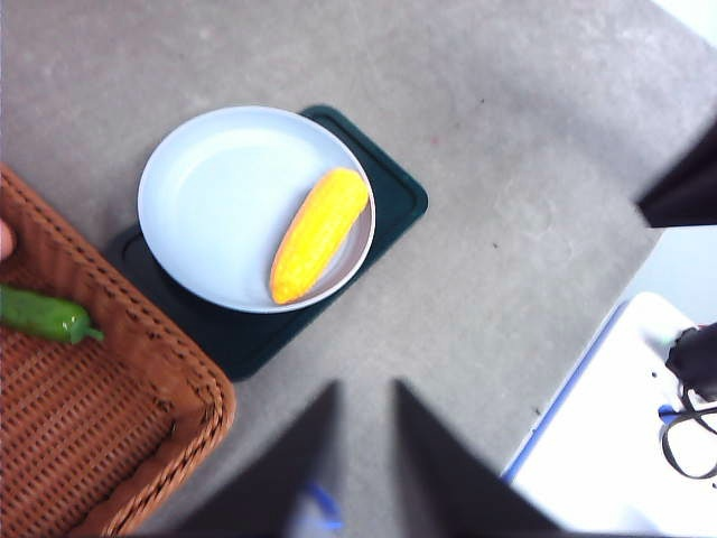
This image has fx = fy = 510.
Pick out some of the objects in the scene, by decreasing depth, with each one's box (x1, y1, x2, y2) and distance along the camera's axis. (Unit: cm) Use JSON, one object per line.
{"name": "light blue plate", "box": [138, 106, 375, 313], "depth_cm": 47.0}
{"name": "yellow toy corn", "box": [270, 168, 369, 304], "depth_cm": 44.1}
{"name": "dark green tray", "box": [105, 105, 428, 380], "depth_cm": 42.0}
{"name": "brown woven basket", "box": [0, 165, 235, 537], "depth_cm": 36.2}
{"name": "green chili pepper", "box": [0, 284, 104, 344], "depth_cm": 35.7}

